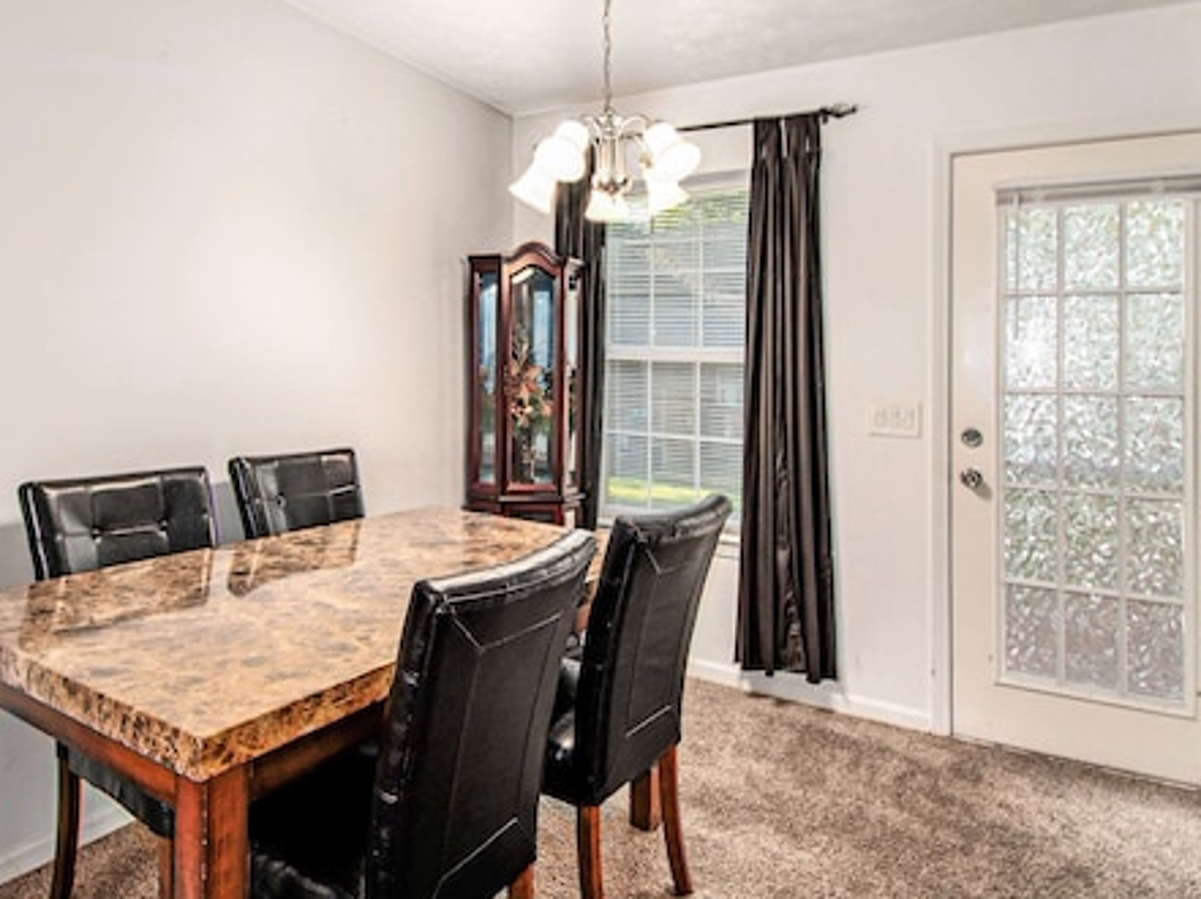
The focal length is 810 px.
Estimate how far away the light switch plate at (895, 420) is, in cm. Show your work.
Edges: (869, 420), (923, 420)
Actual size ≈ 20.8 cm
Apparent size = 923 - 869 = 54 px
Distance from the camera = focal length · actual size / apparent size = 810 · 20.8 / 54 = 312.0 cm
